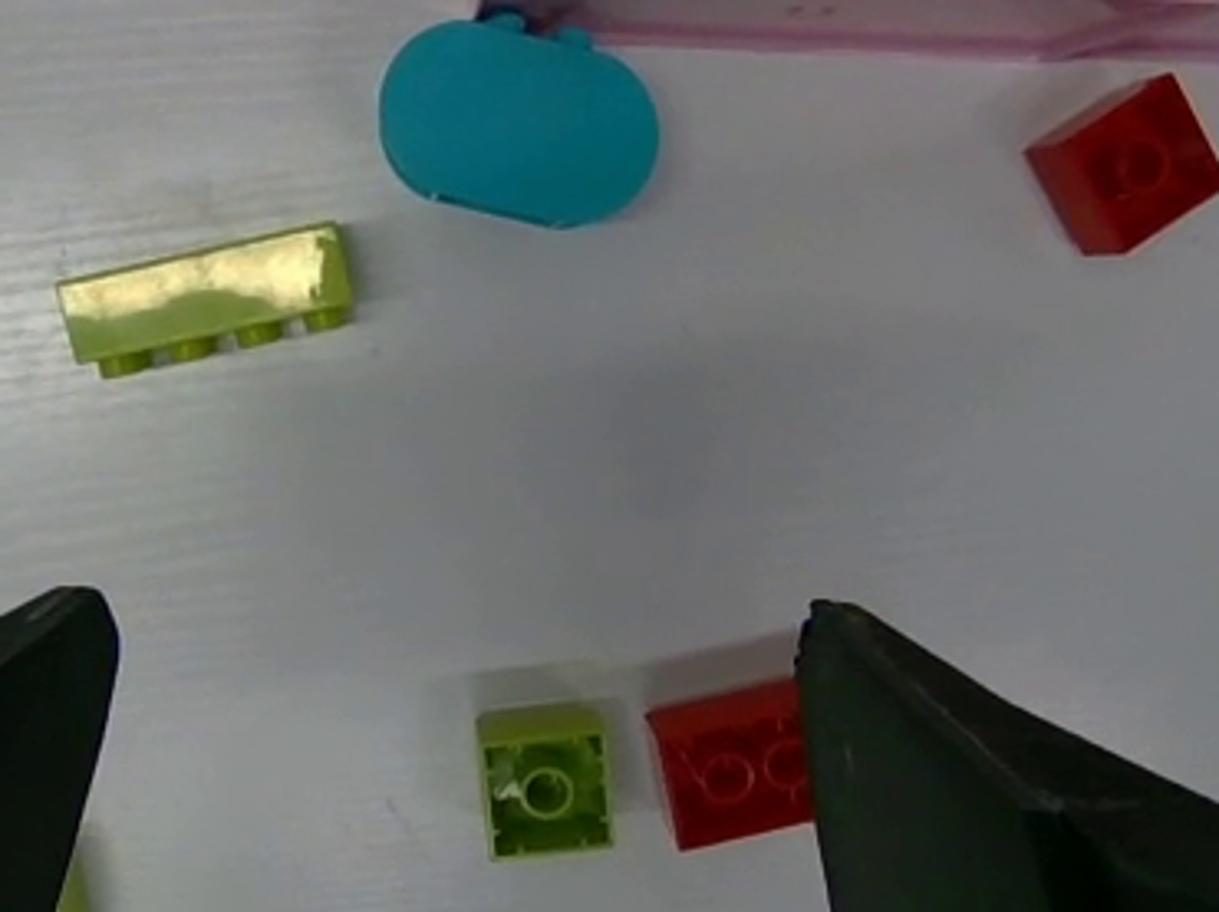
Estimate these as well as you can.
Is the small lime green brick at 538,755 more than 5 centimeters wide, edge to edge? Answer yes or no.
No.

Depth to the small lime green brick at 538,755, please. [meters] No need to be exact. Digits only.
0.32

